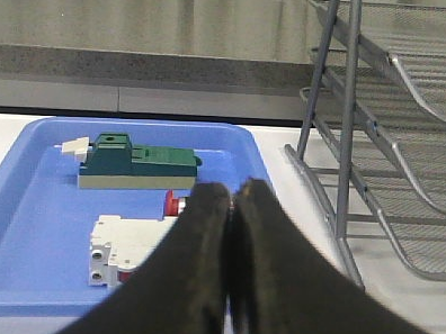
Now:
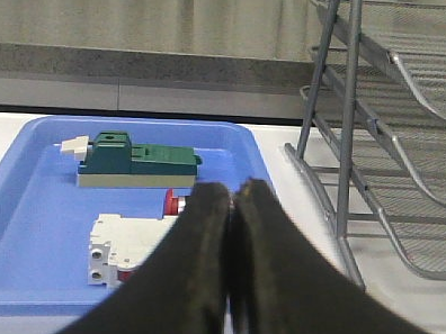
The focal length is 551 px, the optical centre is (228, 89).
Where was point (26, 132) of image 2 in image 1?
[27, 133]
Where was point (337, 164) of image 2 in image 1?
[336, 165]
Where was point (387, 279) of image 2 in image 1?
[387, 280]
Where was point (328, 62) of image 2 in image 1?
[327, 63]
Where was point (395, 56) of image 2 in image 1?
[395, 58]
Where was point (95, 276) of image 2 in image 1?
[95, 276]
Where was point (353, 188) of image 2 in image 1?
[352, 189]
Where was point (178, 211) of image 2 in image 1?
[178, 212]
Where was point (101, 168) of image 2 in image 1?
[102, 169]
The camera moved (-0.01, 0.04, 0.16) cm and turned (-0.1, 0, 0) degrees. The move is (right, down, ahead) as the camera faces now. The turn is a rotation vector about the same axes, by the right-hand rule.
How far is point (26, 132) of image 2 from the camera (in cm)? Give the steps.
Same point in image 1: (27, 133)
Lens distortion: small
With the camera's turn undone = (27, 133) rotated by (0.1, 0, 0) degrees = (27, 132)
Parallax in x = 27 - 26 = 1 px, too small to triangulate
Estimated depth ≈ 60.7 cm
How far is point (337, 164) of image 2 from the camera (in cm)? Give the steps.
Same point in image 1: (336, 165)
Lens distortion: small
With the camera's turn undone = (336, 165) rotated by (0.1, 0, 0) degrees = (336, 164)
Parallax in x = 336 - 337 = -1 px, too small to triangulate
Estimated depth ≈ 65.3 cm
